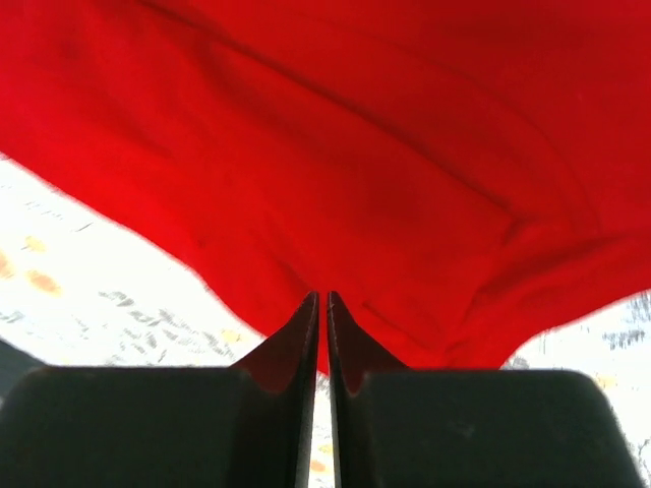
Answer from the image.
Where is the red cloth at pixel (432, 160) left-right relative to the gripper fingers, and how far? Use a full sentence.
The off-center distance of the red cloth at pixel (432, 160) from the gripper centerline is 4.2 cm right.

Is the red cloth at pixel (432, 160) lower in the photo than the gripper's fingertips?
No.

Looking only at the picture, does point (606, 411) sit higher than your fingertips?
No.

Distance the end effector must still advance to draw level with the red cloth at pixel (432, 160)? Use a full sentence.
Counting only the direction the gripper points, the red cloth at pixel (432, 160) is ahead of the jaw tips by 4.4 cm.

